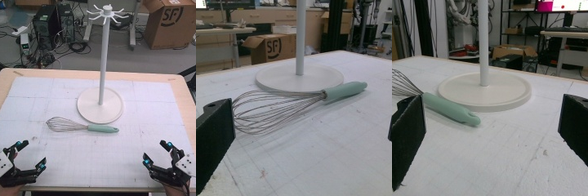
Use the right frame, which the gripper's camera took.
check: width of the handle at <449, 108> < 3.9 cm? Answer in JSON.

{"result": true}

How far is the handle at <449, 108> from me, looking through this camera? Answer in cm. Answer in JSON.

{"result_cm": 29.3}

